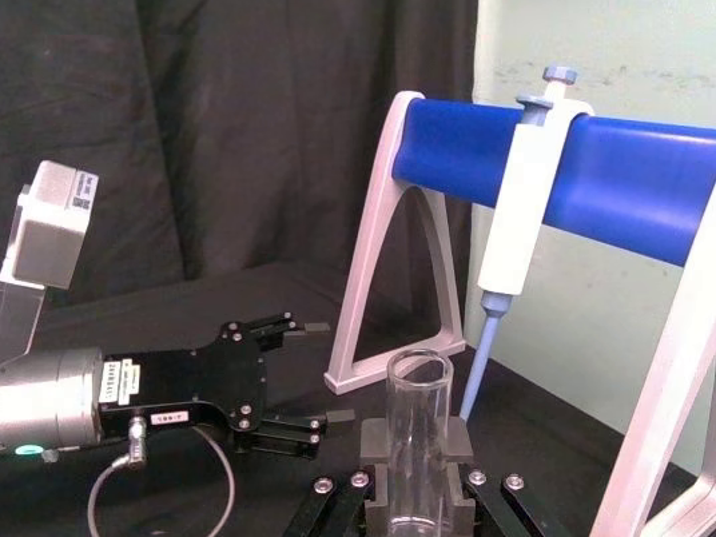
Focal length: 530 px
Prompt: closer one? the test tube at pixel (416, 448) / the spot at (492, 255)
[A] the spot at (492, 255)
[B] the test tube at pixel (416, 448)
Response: [B] the test tube at pixel (416, 448)

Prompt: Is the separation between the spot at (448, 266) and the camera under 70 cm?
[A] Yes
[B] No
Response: [A] Yes

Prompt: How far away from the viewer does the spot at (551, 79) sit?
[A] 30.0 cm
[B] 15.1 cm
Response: [A] 30.0 cm

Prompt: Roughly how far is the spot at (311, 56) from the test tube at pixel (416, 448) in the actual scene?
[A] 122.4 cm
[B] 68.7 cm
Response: [B] 68.7 cm

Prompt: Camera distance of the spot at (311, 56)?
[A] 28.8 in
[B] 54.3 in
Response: [A] 28.8 in

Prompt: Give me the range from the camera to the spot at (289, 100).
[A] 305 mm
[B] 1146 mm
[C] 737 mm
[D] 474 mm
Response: [C] 737 mm

